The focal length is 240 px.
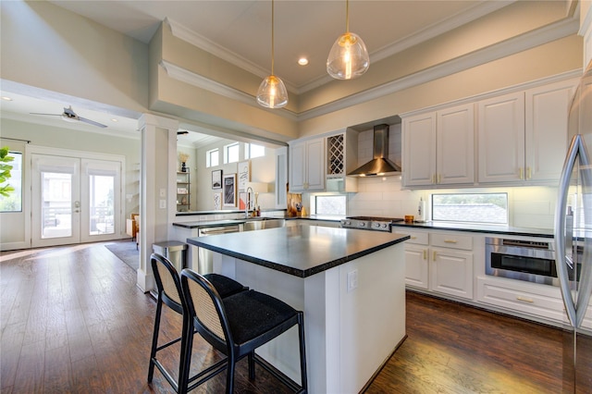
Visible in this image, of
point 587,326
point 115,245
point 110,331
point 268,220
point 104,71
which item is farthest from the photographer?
point 115,245

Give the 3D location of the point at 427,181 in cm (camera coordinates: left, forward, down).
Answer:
(-178, 322, -21)

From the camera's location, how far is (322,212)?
200 inches

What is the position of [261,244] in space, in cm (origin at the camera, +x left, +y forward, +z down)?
(24, 164, 33)

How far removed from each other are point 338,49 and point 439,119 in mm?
2038

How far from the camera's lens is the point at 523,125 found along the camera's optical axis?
258cm

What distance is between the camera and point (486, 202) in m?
3.13

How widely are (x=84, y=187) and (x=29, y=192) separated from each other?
3.44 ft

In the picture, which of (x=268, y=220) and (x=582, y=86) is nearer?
(x=582, y=86)

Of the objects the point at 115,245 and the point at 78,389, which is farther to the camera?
the point at 115,245

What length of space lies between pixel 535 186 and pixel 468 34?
1.90m

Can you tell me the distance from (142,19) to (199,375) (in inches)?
147

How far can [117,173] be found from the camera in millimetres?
7273

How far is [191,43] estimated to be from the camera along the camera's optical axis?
3.16 m

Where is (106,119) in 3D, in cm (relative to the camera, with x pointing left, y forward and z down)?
(488, 617, -199)

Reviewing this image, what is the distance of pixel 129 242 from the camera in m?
6.80

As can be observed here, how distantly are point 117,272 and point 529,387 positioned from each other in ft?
17.4

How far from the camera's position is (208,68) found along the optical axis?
132 inches

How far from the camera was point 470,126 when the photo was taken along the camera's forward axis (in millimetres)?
2898

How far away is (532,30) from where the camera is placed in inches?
96.7

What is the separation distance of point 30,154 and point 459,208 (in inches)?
365

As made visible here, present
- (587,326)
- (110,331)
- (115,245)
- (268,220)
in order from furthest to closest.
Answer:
(115,245) > (268,220) > (110,331) > (587,326)
